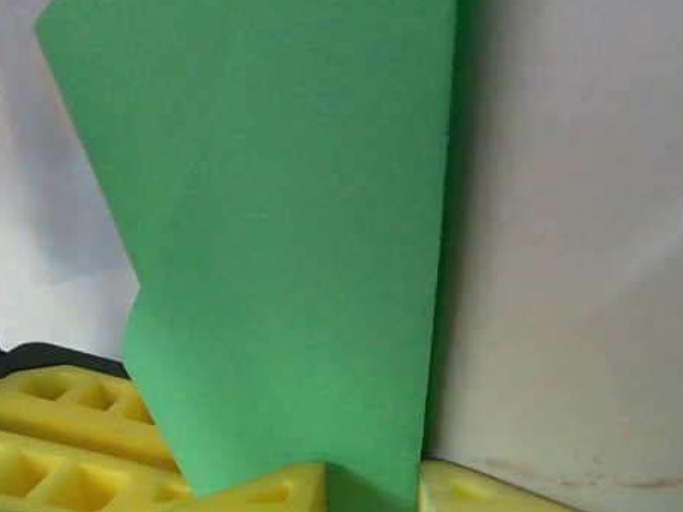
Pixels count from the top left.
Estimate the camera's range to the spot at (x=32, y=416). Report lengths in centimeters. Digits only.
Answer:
11.9
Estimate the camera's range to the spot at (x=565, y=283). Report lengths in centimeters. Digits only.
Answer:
6.7
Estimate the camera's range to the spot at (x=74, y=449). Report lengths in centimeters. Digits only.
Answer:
11.0
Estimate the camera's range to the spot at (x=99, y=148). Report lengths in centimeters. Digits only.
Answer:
10.8
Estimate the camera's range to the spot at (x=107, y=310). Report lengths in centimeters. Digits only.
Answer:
18.4
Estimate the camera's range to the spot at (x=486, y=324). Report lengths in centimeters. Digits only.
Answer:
7.7
